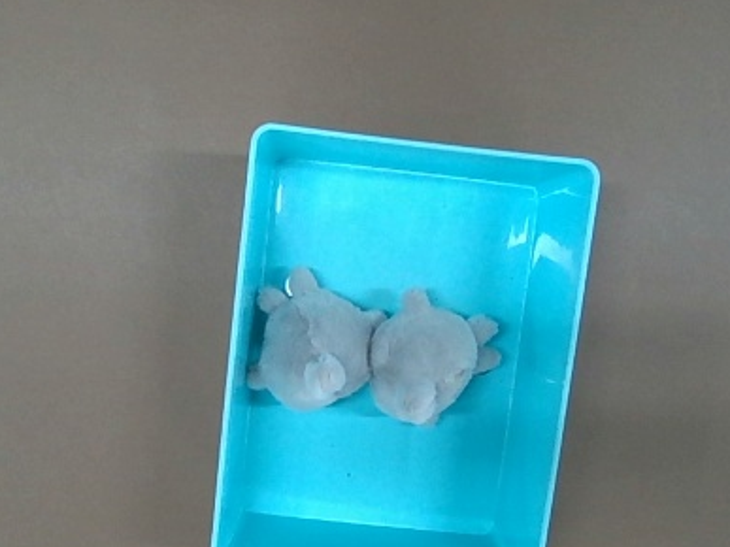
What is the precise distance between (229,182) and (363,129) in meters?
0.117

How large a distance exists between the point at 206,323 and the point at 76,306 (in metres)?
0.108

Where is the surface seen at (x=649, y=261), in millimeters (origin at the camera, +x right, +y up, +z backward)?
(238, 9, -627)

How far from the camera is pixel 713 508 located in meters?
0.641

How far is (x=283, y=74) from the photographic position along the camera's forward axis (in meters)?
0.597

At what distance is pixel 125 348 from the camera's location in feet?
1.951

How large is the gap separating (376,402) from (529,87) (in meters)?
0.284

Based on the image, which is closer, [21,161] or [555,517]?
[21,161]

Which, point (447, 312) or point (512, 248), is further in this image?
point (512, 248)

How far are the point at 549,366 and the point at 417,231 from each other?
15.2cm

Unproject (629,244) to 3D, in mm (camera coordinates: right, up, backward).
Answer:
(220, 23, -625)

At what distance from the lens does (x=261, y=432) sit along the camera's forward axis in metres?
0.607

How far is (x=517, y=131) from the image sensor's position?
614 mm

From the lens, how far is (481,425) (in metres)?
0.622

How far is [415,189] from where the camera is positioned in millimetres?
609

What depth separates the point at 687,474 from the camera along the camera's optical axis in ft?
2.091

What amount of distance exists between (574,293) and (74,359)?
39.9 centimetres

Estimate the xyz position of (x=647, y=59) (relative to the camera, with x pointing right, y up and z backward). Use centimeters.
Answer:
(22.9, 17.3, -62.0)

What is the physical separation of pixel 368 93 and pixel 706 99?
27.8 centimetres

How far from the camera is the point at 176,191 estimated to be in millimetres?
594

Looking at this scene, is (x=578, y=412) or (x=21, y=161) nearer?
(x=21, y=161)
